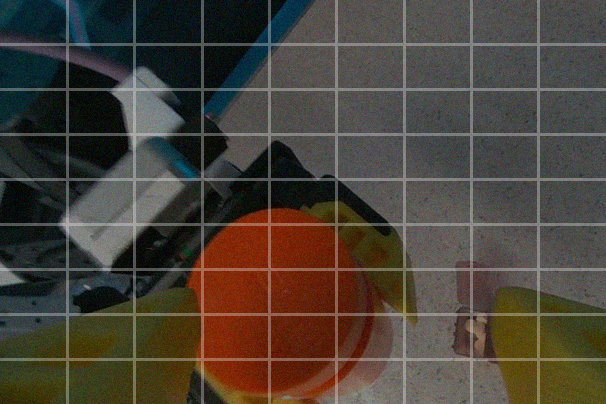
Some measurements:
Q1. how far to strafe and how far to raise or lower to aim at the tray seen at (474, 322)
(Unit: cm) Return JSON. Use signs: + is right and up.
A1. {"right_cm": 11.5, "up_cm": -21.3}

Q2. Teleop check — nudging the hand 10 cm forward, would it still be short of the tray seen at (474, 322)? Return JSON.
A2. {"answer": true}

